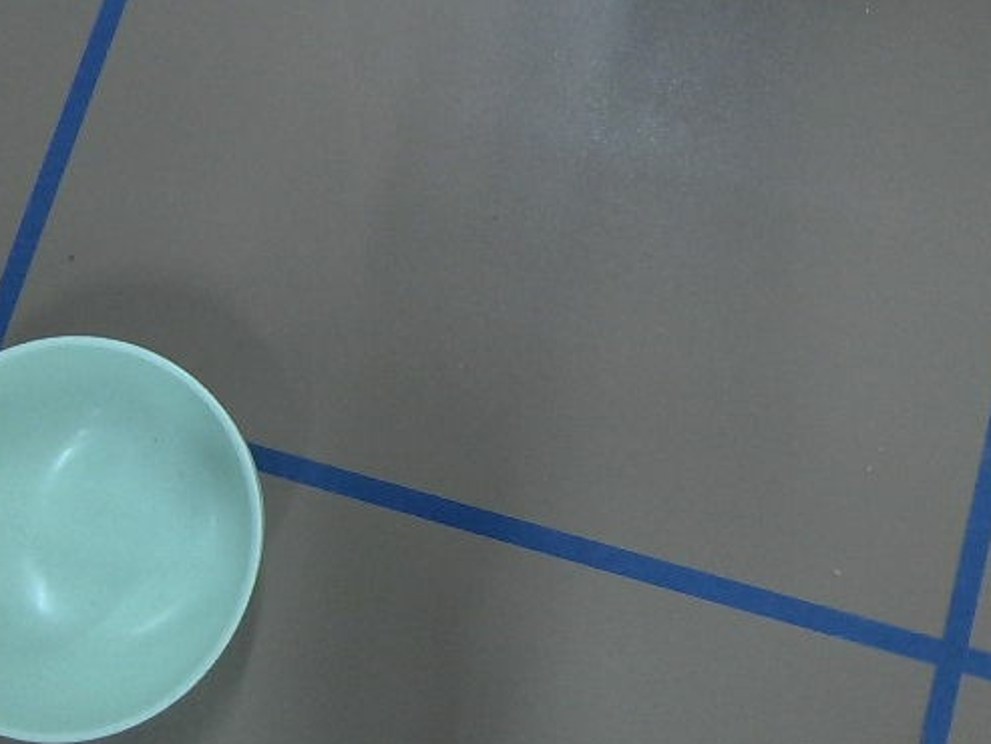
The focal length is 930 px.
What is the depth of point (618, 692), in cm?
35.8
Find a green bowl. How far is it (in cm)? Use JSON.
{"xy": [65, 531], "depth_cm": 35.7}
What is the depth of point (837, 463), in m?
0.367
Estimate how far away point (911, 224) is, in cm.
37.8
